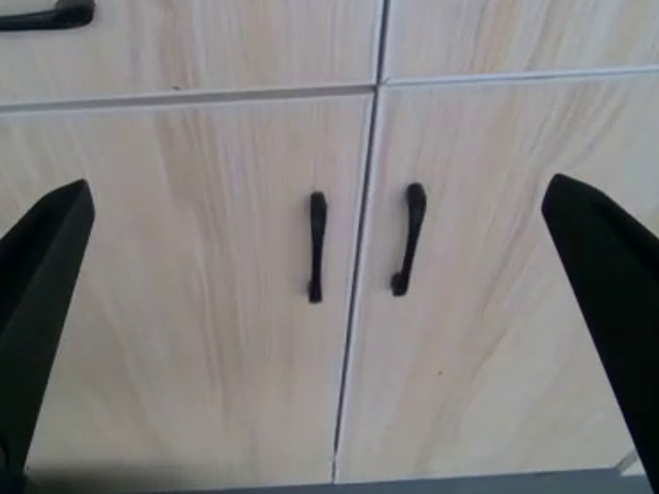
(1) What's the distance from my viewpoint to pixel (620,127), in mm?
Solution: The camera is 461 millimeters from pixel (620,127).
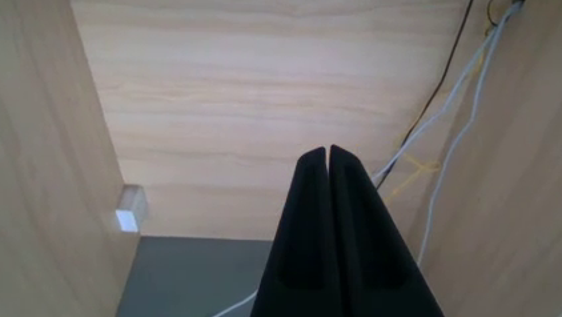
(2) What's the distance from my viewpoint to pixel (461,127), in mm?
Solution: The camera is 849 millimeters from pixel (461,127).
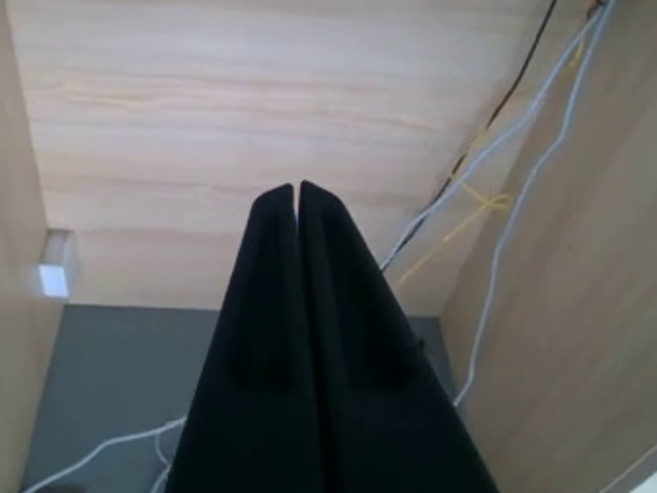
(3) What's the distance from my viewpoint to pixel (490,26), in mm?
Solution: The camera is 844 millimeters from pixel (490,26).
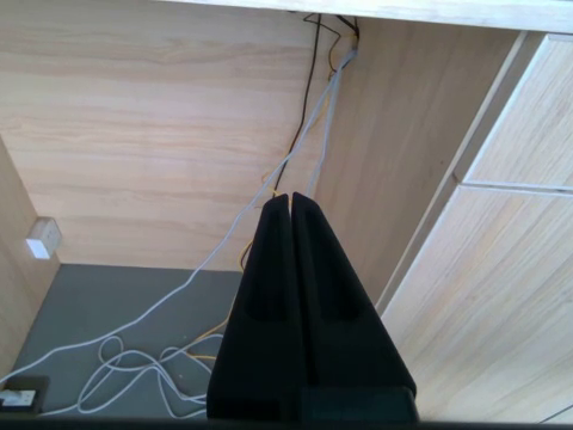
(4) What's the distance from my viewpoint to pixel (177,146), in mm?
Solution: The camera is 872 millimeters from pixel (177,146).
